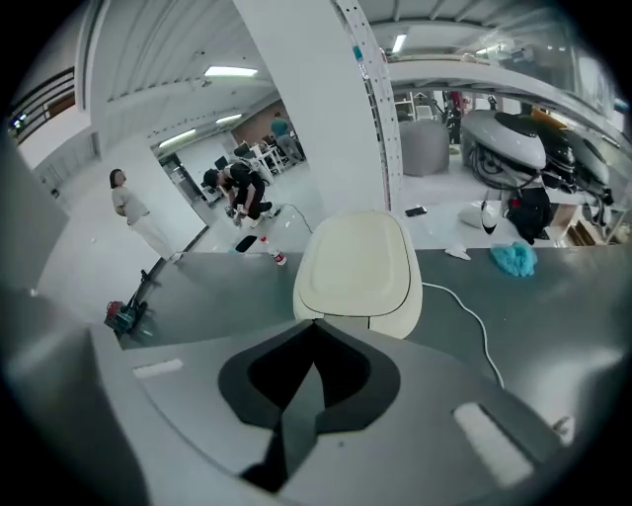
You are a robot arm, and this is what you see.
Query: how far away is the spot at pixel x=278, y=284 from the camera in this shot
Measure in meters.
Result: Roughly 0.773 meters from the viewpoint.
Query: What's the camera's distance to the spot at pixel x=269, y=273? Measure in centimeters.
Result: Approximately 85.6 centimeters.
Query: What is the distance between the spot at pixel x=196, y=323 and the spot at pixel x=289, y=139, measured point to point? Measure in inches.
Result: Straight line: 179.4 inches.
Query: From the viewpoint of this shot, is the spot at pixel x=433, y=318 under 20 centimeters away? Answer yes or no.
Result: no
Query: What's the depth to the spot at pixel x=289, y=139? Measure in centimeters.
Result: It's 362.7 centimeters away.
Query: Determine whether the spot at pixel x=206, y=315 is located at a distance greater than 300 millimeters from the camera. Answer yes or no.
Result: yes
